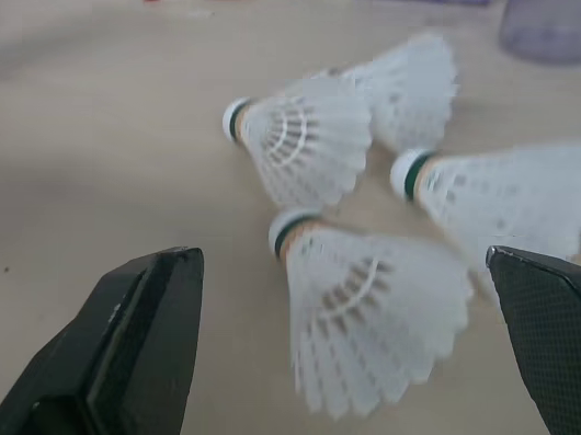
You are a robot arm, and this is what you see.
1. Distance of the spot at pixel (437, 148) from the lens?
Its depth is about 241 millimeters.
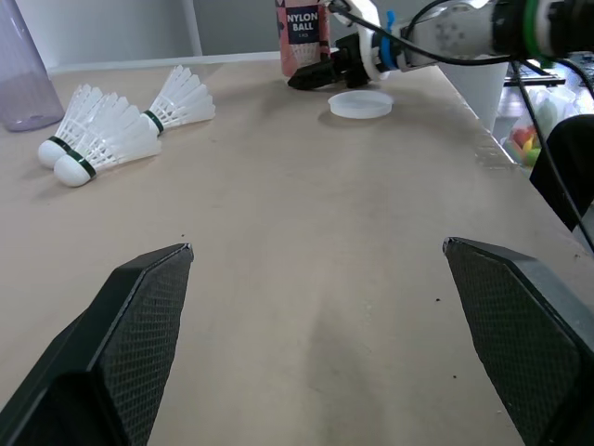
2. Distance of the spot at pixel (383, 295) from the lens?
Its depth is about 164 millimeters.
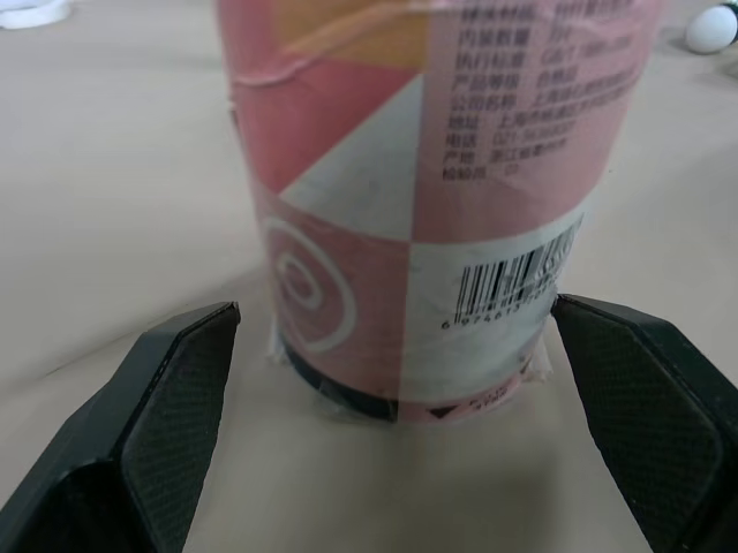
3. Distance of the spot at pixel (541, 477) from the lens?
Its depth is about 87 millimeters.
